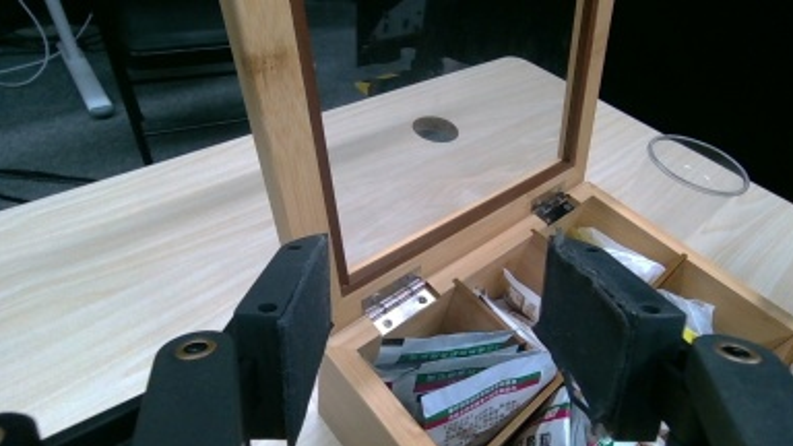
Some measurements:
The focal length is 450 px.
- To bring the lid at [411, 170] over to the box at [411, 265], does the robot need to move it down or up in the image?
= down
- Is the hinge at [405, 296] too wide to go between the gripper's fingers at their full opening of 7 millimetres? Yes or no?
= Yes
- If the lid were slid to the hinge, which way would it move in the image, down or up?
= down
